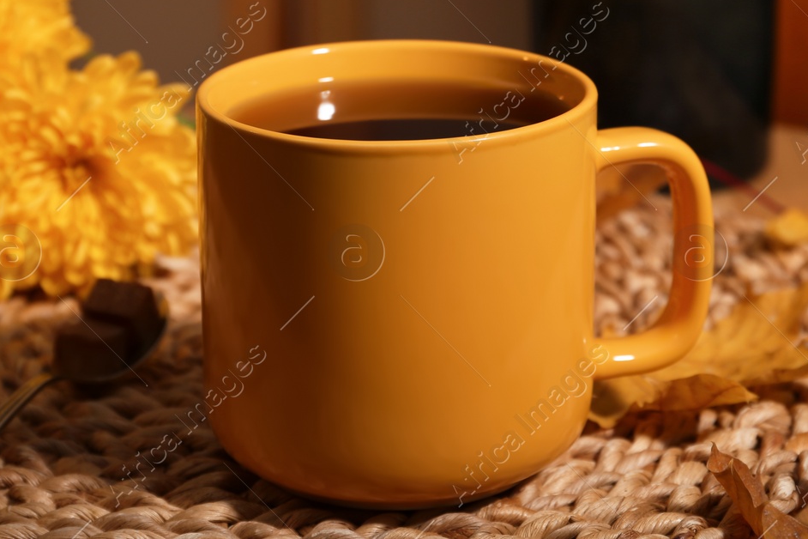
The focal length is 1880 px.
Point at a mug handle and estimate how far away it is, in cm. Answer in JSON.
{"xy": [685, 250], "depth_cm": 43.7}
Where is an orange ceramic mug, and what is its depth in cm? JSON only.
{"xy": [417, 280], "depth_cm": 40.0}
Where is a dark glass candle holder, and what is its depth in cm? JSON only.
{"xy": [662, 7], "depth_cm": 59.0}
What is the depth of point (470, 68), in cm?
44.8
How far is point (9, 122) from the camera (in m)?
0.484
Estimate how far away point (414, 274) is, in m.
0.400
